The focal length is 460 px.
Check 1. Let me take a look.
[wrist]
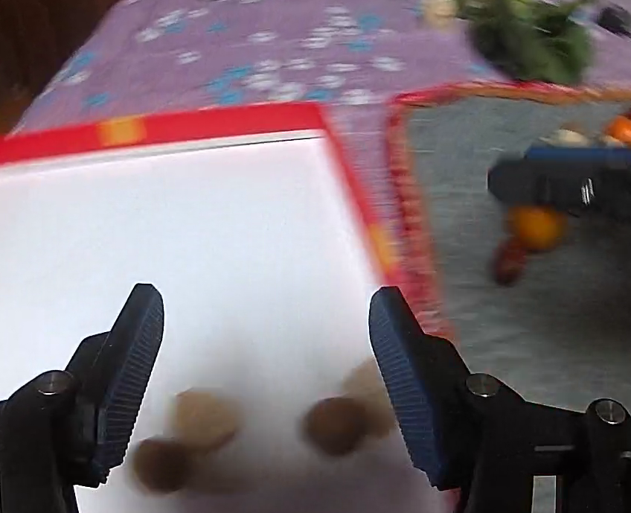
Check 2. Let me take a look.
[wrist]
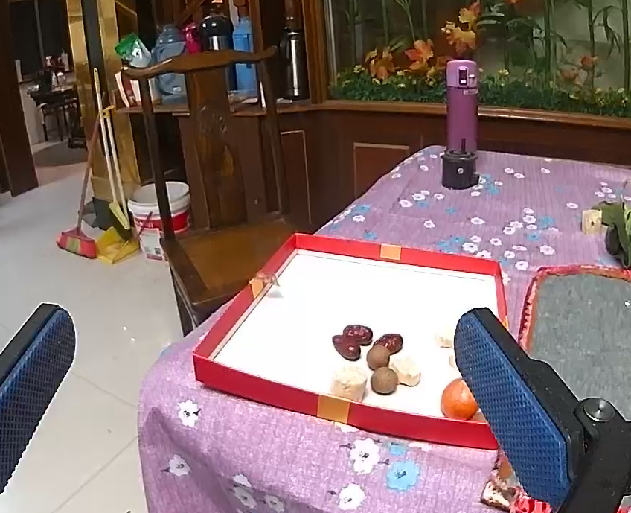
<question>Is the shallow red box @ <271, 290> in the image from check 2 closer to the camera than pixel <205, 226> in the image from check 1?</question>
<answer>no</answer>
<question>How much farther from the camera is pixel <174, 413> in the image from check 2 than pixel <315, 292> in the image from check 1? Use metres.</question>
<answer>0.16 metres</answer>
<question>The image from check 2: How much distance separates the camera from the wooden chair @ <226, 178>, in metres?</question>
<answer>1.31 metres</answer>
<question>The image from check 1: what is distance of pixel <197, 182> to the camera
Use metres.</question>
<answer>0.27 metres</answer>
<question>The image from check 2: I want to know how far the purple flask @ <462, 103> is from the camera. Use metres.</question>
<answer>0.82 metres</answer>
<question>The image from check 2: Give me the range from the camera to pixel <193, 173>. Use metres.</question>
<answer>1.54 metres</answer>
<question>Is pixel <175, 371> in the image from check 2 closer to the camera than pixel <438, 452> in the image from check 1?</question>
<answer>no</answer>
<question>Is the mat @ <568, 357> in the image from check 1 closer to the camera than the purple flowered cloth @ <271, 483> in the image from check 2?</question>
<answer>yes</answer>
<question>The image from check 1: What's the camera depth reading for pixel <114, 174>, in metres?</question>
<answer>0.27 metres</answer>
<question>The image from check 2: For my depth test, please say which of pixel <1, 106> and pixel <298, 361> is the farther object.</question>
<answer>pixel <1, 106></answer>
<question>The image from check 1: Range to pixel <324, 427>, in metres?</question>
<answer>0.18 metres</answer>
